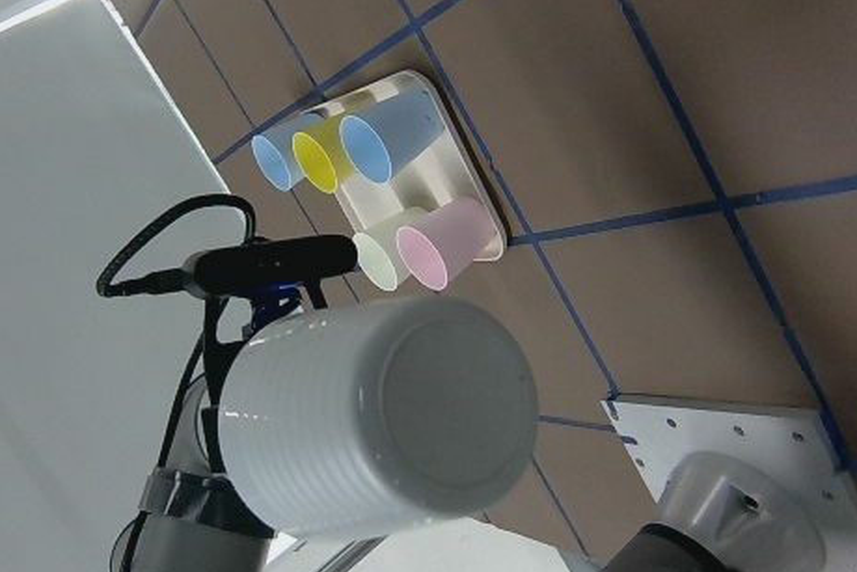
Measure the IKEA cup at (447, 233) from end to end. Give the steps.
True size ≈ 10.0 cm
Edge pixels: (410, 269), (481, 203)
Size in pixels = √((481 - 410)² + (269 - 203)²) = 97 px
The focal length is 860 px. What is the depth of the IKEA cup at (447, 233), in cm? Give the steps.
Depth = focal length × true size / size in pixels = 860 × 10.0 / 97 = 88.7 cm
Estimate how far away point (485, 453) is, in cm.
25.8
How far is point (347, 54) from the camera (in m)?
0.940
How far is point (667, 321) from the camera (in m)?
0.772
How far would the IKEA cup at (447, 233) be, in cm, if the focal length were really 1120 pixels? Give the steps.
Depth = focal length × true size / size in pixels = 1120 × 10.0 / 97 = 115.5 cm
